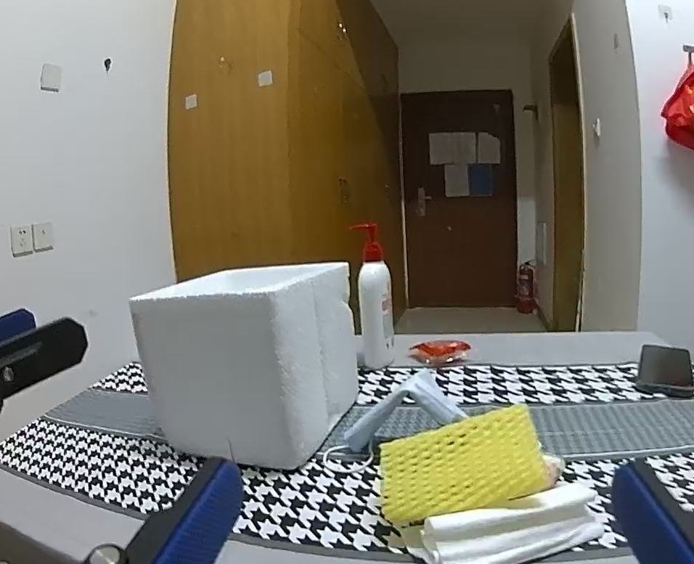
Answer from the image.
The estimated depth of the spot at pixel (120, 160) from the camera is 152.4 cm.
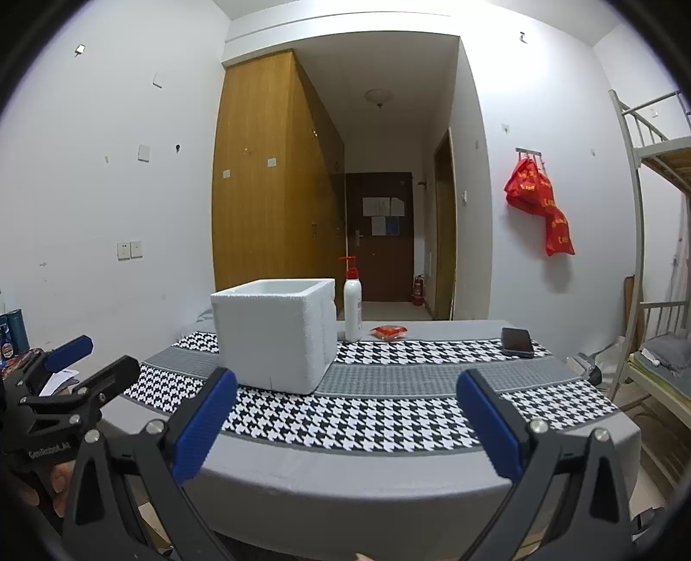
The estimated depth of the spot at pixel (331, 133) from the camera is 285.6 cm.
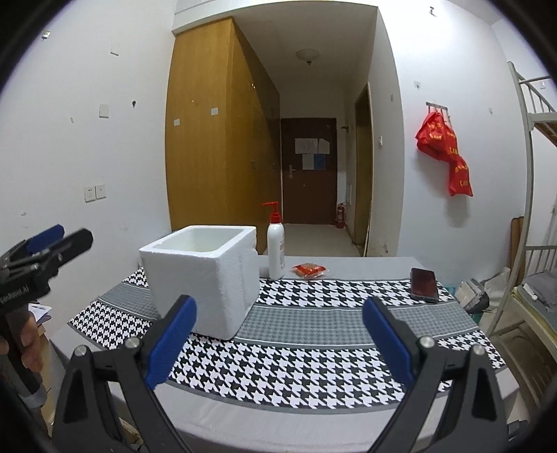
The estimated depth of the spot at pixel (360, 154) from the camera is 255.5 cm.
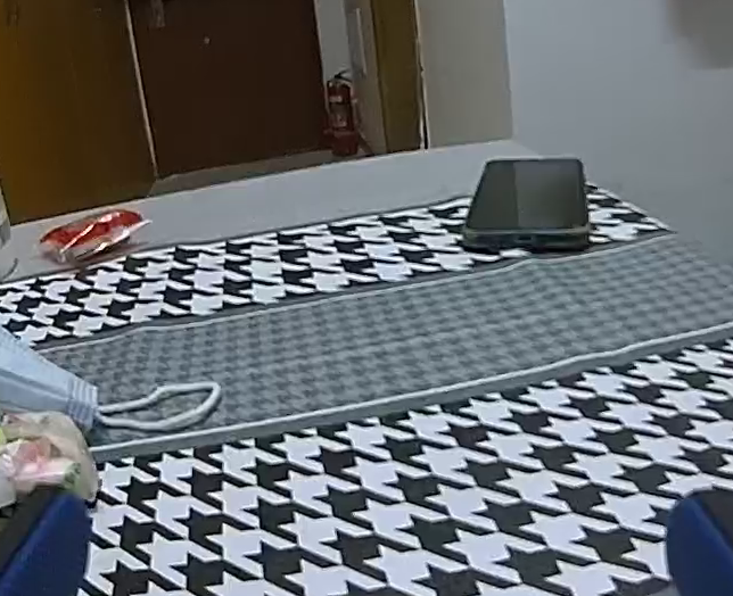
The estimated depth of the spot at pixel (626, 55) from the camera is 135.6 cm.
